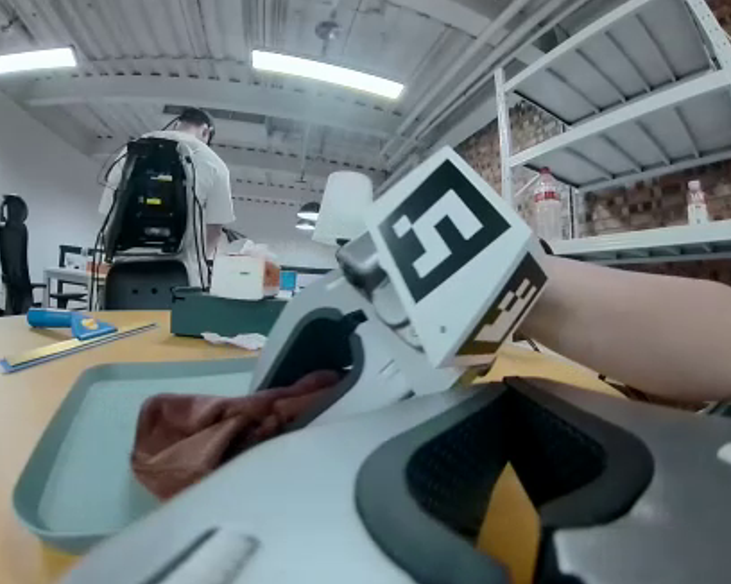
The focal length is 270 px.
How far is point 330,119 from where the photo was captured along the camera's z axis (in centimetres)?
268.1

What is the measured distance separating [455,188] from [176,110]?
419.1cm

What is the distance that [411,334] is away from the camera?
13.0 cm

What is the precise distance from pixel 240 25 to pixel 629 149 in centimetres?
293.0

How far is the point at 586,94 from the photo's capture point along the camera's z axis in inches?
30.12

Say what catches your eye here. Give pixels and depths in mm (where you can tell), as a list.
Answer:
- cloth (214, 432): 143 mm
- tray (79, 443)

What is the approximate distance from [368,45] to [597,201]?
227.6cm

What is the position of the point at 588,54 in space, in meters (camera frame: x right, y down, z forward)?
(0.821, -0.879, 0.566)

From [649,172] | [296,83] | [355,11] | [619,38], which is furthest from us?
[296,83]

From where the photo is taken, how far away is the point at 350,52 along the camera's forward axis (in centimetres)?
194.3

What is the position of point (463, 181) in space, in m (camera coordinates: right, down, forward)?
(0.041, -0.047, 0.104)

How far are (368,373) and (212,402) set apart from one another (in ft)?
0.329

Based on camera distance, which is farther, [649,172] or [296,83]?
[296,83]

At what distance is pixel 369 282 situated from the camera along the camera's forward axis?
0.137 m

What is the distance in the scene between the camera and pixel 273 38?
177.3cm

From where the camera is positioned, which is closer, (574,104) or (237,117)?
(574,104)

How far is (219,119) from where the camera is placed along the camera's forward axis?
2885 mm

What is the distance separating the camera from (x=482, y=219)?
0.096 m
